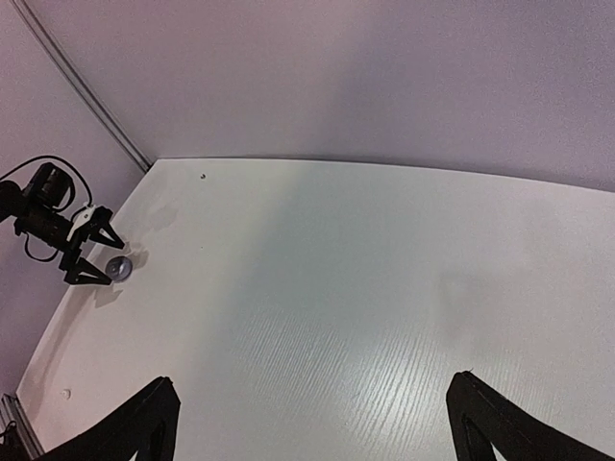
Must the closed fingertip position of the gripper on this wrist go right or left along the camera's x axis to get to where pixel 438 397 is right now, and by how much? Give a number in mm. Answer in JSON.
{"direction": "right", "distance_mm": 126}

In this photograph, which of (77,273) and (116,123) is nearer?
(77,273)

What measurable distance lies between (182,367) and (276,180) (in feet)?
1.096

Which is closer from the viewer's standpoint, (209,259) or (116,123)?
(209,259)

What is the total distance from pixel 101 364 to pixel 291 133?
507mm

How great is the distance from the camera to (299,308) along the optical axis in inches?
15.41

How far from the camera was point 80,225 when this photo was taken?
447 mm

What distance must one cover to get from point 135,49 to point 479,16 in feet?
1.789

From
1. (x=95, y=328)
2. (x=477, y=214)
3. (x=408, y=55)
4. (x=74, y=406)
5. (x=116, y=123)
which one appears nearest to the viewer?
(x=408, y=55)

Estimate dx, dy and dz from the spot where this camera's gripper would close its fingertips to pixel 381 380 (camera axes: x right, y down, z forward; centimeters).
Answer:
(7.4, 10.2, 21.3)

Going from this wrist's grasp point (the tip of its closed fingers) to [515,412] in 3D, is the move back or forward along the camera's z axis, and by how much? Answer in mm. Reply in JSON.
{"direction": "back", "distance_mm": 31}

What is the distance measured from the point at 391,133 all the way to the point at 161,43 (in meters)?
0.398

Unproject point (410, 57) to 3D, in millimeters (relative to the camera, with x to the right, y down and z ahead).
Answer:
(118, -200, 332)

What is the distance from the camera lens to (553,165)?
1.157 ft

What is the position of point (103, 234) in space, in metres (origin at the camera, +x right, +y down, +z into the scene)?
(-0.408, 0.010, 0.564)

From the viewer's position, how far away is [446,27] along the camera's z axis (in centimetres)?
28.2

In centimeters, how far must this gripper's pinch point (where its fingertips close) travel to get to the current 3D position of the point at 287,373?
27.7

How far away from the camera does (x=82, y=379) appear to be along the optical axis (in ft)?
1.434

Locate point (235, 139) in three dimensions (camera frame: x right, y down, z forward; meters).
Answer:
(-0.138, -0.170, 0.596)

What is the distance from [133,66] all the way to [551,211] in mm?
729

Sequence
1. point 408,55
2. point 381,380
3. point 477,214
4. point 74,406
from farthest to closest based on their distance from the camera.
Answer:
point 74,406
point 477,214
point 408,55
point 381,380

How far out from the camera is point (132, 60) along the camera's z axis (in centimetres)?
49.8

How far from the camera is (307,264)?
0.427 metres

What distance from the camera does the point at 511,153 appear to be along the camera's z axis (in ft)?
1.228

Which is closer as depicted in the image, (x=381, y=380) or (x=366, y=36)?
(x=381, y=380)

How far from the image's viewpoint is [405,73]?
353mm

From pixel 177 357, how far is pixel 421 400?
1.045ft
